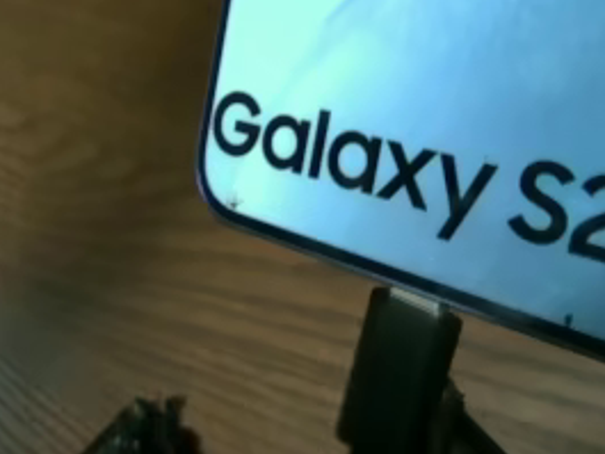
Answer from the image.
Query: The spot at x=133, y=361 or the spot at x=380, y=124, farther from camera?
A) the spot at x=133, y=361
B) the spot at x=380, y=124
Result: A) the spot at x=133, y=361
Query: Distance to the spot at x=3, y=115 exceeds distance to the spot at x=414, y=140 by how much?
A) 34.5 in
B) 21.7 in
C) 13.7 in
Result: C) 13.7 in
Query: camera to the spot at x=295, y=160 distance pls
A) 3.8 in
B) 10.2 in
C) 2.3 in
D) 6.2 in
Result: A) 3.8 in
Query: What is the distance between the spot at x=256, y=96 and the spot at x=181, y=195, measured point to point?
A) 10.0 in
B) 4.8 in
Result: A) 10.0 in
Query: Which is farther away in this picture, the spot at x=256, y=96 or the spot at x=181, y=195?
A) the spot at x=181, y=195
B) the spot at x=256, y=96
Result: A) the spot at x=181, y=195
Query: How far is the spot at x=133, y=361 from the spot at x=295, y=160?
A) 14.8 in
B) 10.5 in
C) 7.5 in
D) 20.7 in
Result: B) 10.5 in
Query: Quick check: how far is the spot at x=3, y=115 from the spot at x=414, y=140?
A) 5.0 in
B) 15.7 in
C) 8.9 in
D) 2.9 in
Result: B) 15.7 in
